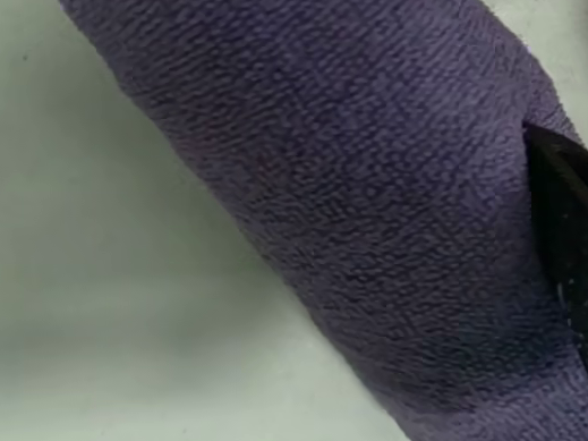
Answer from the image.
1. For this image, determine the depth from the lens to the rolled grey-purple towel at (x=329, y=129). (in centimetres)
10.1 centimetres.
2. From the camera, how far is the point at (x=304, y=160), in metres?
0.102 metres.
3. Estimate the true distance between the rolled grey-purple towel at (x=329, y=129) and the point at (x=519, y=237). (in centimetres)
3.3 centimetres.
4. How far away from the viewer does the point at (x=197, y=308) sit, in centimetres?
15.4 centimetres.
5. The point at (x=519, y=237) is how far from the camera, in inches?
4.4 inches.
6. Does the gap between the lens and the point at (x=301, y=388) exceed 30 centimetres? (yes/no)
No.
